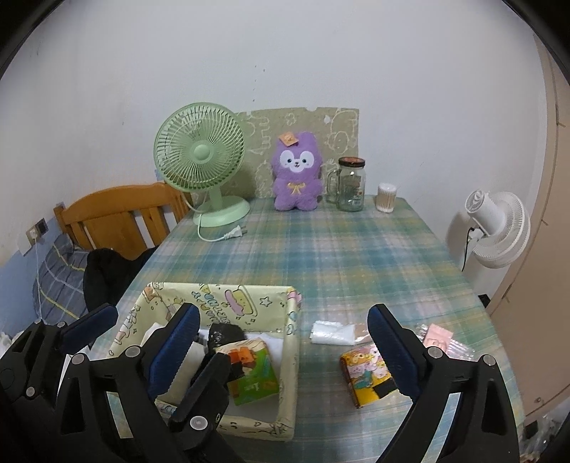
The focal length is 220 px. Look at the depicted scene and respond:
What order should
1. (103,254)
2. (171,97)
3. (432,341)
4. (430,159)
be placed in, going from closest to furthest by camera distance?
1. (432,341)
2. (171,97)
3. (430,159)
4. (103,254)

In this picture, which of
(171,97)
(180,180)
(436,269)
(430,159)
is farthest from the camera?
(430,159)

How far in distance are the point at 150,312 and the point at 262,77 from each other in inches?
24.50

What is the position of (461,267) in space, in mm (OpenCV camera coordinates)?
(678, 82, 631)

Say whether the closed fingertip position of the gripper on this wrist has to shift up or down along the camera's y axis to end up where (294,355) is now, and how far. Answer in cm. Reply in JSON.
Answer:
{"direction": "down", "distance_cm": 5.8}

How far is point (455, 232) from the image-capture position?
0.711 metres

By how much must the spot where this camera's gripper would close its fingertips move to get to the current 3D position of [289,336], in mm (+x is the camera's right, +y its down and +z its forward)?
(5, 45, 58)

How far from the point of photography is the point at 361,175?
0.520 meters

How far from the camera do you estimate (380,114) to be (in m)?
0.519

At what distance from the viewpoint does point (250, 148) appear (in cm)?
61.1

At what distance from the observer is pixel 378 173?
62.7 cm

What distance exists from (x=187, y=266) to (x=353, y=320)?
344 mm

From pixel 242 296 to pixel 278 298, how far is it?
1.60 inches

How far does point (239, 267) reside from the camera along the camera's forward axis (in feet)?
1.391

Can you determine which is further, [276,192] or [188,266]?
[276,192]

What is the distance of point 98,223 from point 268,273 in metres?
0.912

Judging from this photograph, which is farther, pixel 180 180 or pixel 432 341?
pixel 180 180

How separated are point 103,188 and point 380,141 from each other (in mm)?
1064

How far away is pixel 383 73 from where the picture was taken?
17.28 inches

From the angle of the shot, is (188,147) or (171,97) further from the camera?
(171,97)

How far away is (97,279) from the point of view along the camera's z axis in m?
0.597

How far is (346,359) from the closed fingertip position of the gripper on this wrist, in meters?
0.160

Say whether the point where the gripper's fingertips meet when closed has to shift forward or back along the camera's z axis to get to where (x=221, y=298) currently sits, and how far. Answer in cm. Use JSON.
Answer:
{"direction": "forward", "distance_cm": 11.9}

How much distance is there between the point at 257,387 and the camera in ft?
0.645

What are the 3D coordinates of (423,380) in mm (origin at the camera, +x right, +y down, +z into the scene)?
(51, 49, 56)

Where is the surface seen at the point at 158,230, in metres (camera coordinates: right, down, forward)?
(-0.490, -0.061, 0.760)

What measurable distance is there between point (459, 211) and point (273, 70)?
827 millimetres
